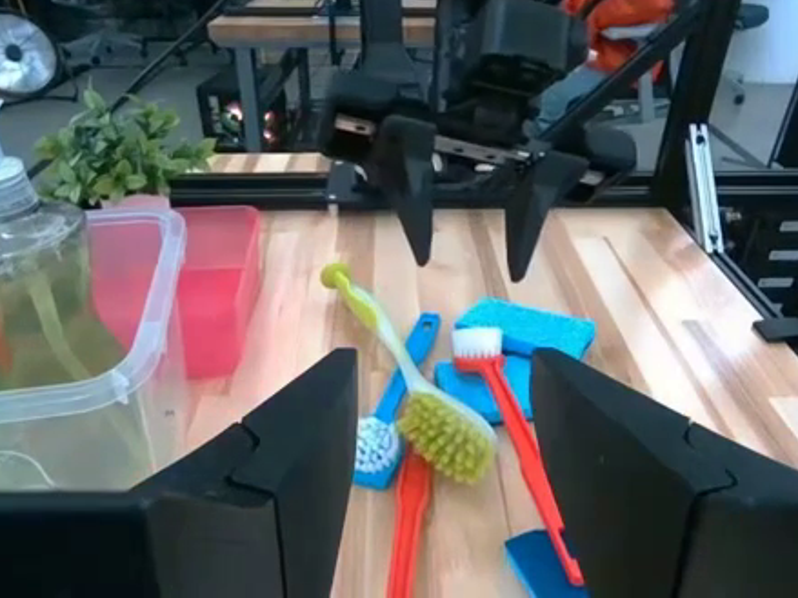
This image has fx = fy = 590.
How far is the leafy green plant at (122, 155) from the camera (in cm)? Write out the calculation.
True size ≈ 14.0 cm
Edges: (44, 136), (192, 172)
Apparent size = sqrt((192 - 44)^2 + (172 - 136)^2) = 152 px
Distance = focal length * true size / apparent size = 590 * 14.0 / 152 = 54.3 cm
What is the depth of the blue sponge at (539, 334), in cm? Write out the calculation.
True size ≈ 9.9 cm
Edges: (460, 316), (588, 346)
Apparent size = sqrt((588 - 460)^2 + (346 - 316)^2) = 131 px
Distance = focal length * true size / apparent size = 590 * 9.9 / 131 = 44.6 cm
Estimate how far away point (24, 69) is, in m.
3.35
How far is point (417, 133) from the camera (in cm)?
34.4
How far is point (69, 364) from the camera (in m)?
0.28
